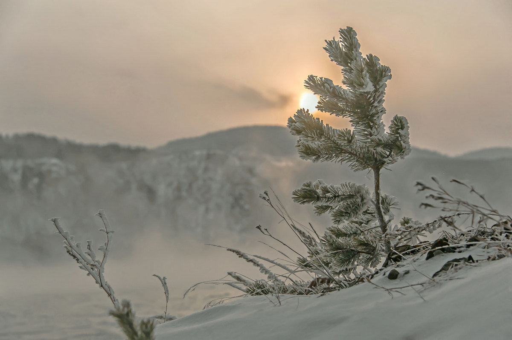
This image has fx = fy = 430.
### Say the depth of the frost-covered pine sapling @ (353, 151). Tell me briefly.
Around 1190 millimeters.

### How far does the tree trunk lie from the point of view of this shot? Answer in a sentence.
It's about 1182 millimeters away.

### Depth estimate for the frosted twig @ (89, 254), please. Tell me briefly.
Around 1190 millimeters.

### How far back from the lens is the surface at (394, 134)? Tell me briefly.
1150 millimeters from the camera.

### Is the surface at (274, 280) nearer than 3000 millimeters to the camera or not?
Yes.

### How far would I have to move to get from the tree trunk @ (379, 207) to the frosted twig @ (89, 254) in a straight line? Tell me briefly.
Straight line: 803 millimeters.

